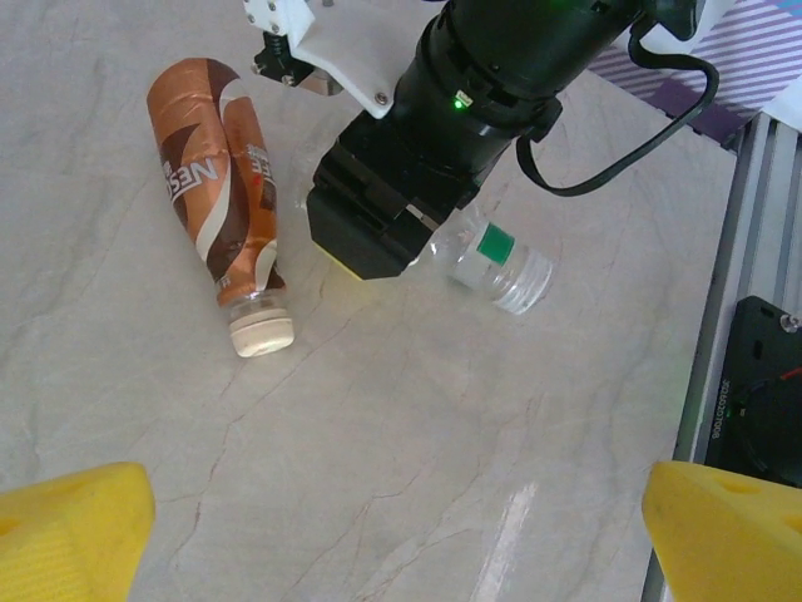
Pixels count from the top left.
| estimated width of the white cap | 31 millimeters. |
